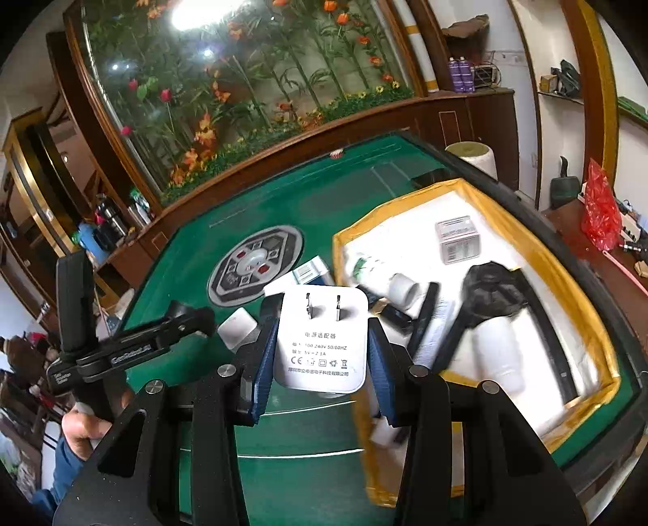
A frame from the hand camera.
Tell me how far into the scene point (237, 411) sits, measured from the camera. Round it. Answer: 6 centimeters
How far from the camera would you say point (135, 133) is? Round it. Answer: 108 centimeters
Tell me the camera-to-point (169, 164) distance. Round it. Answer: 126 centimeters
